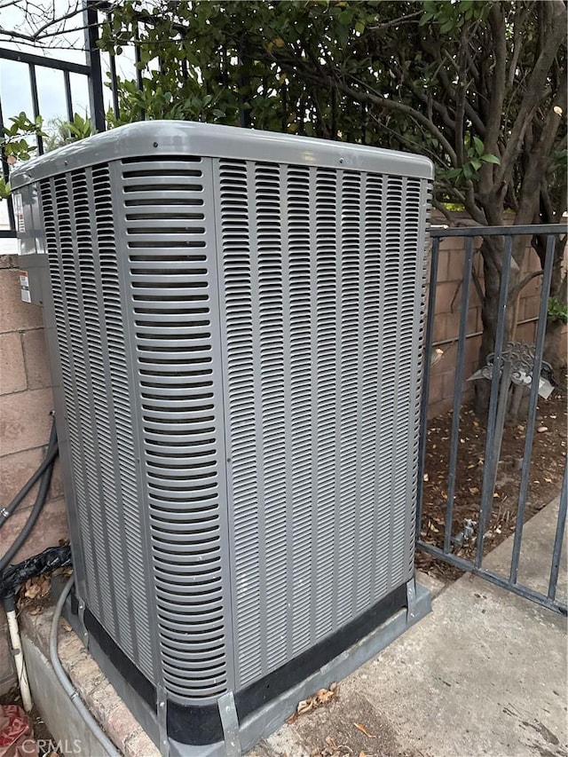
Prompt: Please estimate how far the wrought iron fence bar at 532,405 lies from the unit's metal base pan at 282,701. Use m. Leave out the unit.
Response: 0.99

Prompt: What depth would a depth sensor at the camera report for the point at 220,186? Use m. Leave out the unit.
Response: 1.39

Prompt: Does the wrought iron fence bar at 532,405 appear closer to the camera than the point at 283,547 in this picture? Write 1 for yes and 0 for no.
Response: 0

